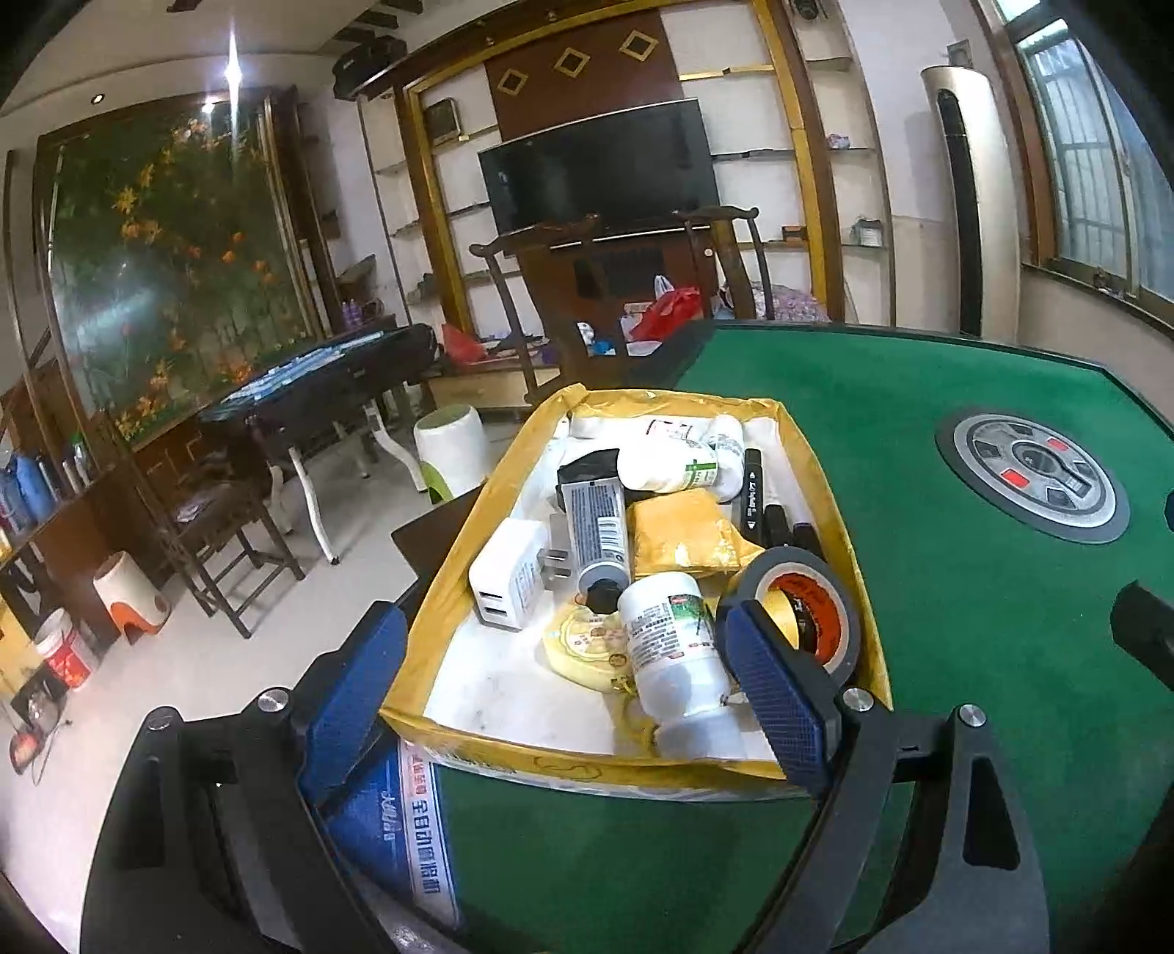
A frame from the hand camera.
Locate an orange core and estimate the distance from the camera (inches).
[800, 610], 5.8 inches
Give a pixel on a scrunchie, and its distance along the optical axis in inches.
I can't spot any scrunchie.
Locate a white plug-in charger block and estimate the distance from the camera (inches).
[507, 573], 7.4 inches
